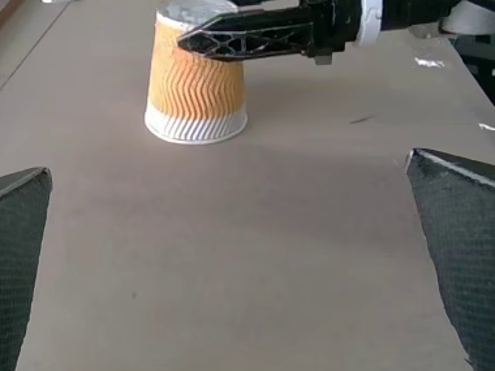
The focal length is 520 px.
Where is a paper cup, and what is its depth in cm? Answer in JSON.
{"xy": [196, 91], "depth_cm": 33.8}
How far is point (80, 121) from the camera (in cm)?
38.1
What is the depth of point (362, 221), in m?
0.29
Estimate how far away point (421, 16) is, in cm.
26.9
